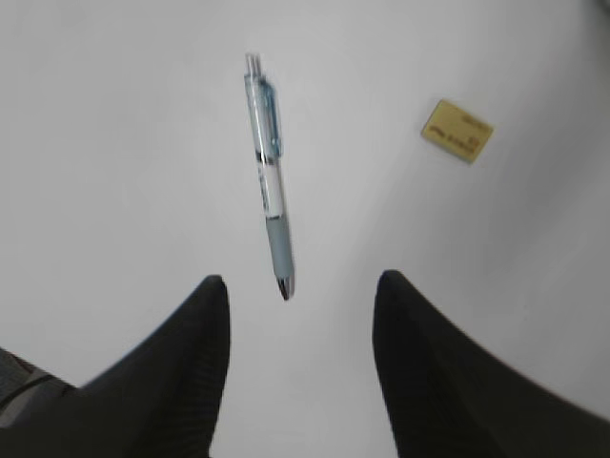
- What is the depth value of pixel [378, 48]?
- 10.1 inches, roughly.
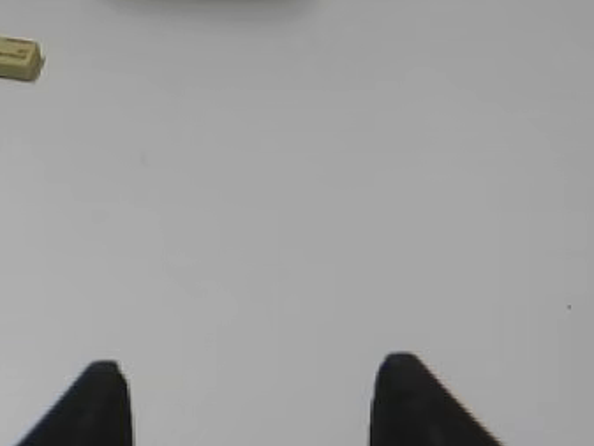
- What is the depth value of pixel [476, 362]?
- 15.0 inches, roughly.
